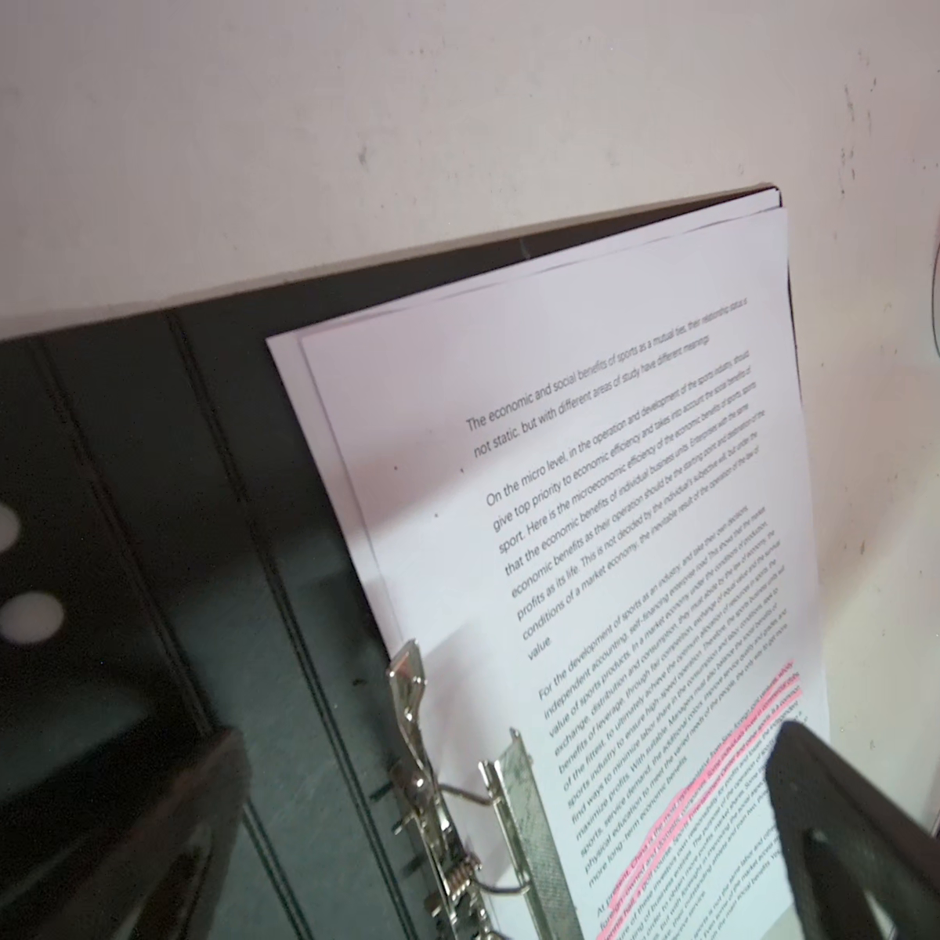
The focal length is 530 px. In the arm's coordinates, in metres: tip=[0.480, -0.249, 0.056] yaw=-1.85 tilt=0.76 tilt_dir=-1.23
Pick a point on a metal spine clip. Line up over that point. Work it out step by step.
Metal spine clip: at (460, 895)
Going straight down, the gripper lands at: (395, 688)
Gap right in the image ≈ 0.019 m
Gap up in the image ≈ -0.060 m
Image right, in the arm's axes = (cos(yaw), sin(yaw)) = (cos(-1.85), sin(-1.85)) = (-0.276, -0.961)
Image up, in the arm's axes = (-sin(yaw), cos(yaw)) = (0.961, -0.276)
Move = gap right · image right + gap up · image up = 0.019 · (-0.276, -0.961) + (-0.060) · (0.961, -0.276) = (-0.063, -0.002) m
Target = tip + move = (0.480, -0.249) + (-0.063, -0.002) = (0.417, -0.251) m
Distance to move = √((-0.063)² + (-0.002)²) = 0.063 m
Lined up before moving (within 0.02 m)? 0.063 ≥ 0.02, so no
